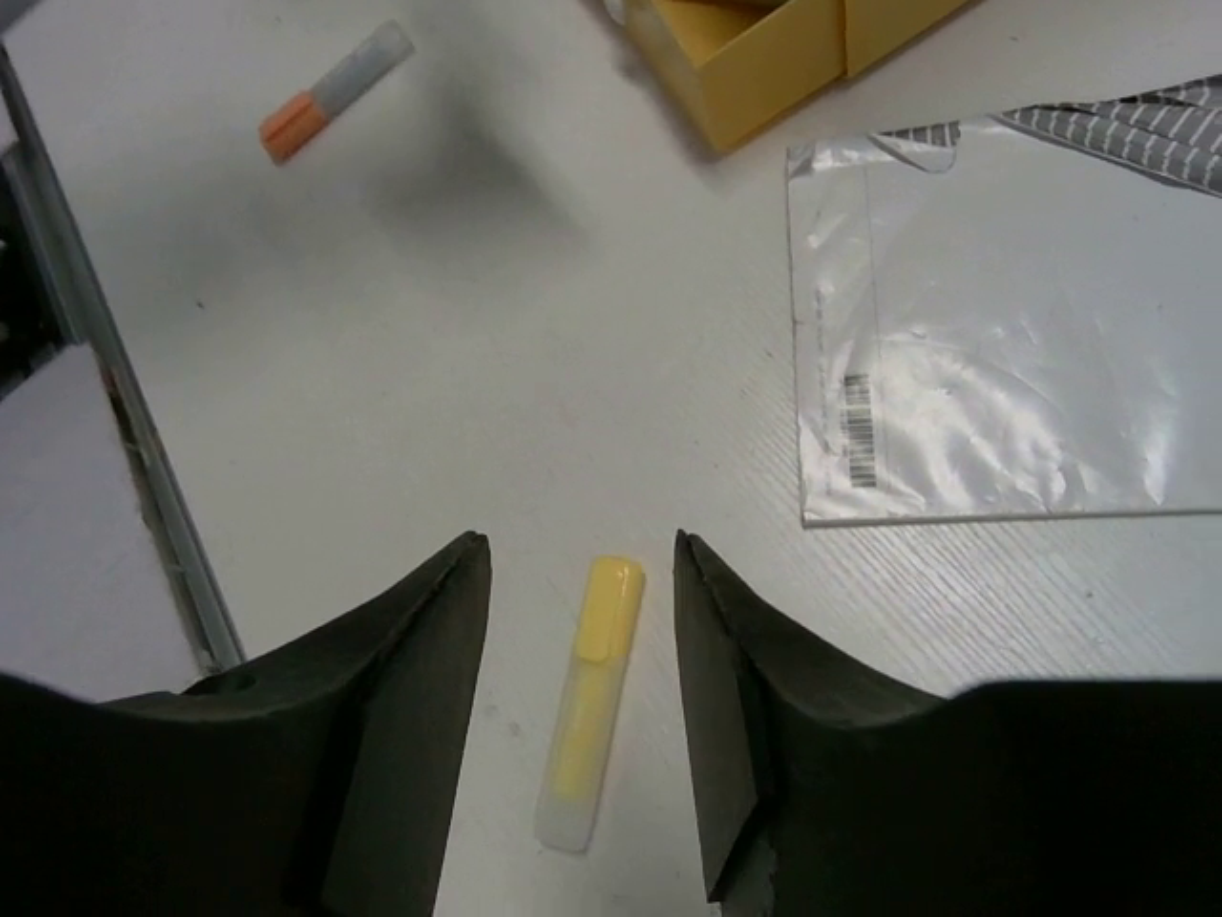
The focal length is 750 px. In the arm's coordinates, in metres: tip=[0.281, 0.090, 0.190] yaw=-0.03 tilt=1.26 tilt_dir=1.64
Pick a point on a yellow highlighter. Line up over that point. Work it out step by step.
Yellow highlighter: pixel (589, 698)
Spot straight below the gripper: (726, 652)
Error right in the image ≈ -0.056 m
Error up in the image ≈ -0.018 m
Image right, in the arm's axes = (cos(yaw), sin(yaw)) = (cos(-0.03), sin(-0.03)) = (1.000, -0.030)
Image up, in the arm's axes = (-sin(yaw), cos(yaw)) = (0.030, 1.000)
Move = error right * image right + error up * image up = -0.056 * (1.000, -0.030) + (-0.018) * (0.030, 1.000) = (-0.057, -0.016) m
Target = tip + move = (0.281, 0.090) + (-0.057, -0.016) = (0.224, 0.074) m
Length of the move = sqrt((-0.057)^2 + (-0.016)^2) = 0.059 m
Lined up already (within 0.02 m)? 0.059 >= 0.02, so no
